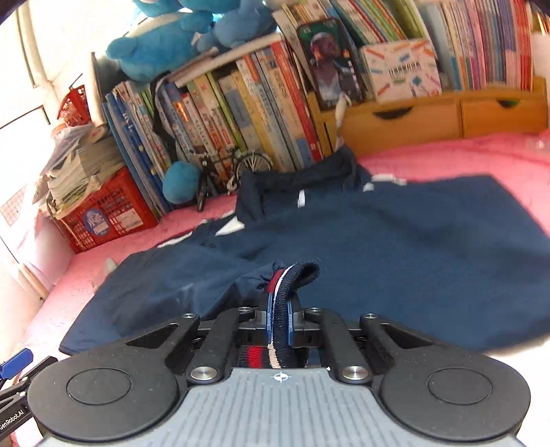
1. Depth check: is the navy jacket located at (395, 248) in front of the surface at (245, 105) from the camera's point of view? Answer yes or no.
Yes
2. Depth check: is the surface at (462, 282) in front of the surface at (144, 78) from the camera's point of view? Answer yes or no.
Yes
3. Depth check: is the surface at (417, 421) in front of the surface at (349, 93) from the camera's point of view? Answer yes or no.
Yes
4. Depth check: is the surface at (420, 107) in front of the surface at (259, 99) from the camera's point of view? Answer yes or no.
Yes
